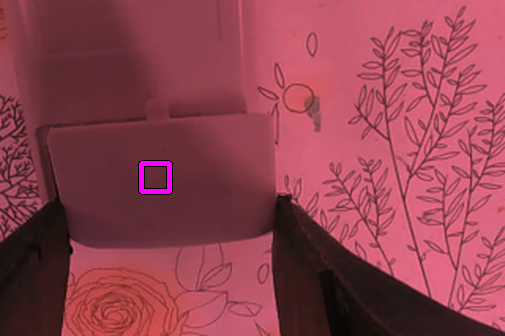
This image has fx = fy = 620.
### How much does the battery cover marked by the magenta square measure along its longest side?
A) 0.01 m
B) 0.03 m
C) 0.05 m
C

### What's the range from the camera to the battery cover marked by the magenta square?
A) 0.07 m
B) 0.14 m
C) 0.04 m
B

